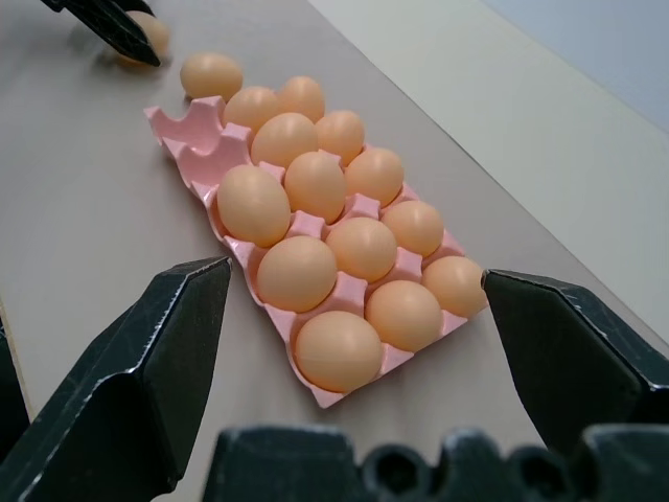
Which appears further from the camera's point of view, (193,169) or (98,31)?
(98,31)

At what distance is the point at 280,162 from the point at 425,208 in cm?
9.8

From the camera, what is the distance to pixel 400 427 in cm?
21.6

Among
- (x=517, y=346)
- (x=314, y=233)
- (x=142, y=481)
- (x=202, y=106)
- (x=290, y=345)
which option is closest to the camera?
(x=142, y=481)

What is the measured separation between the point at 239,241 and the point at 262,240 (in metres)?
0.01

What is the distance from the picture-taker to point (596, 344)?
64mm

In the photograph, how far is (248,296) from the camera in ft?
0.81

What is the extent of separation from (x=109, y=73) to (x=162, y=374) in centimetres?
36.5

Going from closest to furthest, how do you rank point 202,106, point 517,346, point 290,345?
point 517,346
point 290,345
point 202,106

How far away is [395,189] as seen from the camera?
0.926ft

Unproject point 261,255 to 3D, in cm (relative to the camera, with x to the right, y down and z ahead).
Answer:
(-3.7, 0.3, 22.7)

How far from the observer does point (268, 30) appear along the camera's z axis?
1.546ft

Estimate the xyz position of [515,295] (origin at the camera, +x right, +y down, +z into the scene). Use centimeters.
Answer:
(3.9, 1.0, 8.7)

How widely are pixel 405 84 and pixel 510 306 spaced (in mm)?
432

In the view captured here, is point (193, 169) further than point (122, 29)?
No

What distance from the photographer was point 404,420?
0.22 meters

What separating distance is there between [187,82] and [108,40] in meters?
0.08

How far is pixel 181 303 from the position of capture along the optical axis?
0.07 m

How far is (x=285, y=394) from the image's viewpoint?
213 mm

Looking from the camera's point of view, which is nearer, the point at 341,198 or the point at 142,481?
the point at 142,481

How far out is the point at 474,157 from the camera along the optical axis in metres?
0.41

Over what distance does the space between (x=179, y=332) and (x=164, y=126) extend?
25.2 cm

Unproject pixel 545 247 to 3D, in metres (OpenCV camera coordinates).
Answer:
(0.179, -0.002, 0.342)
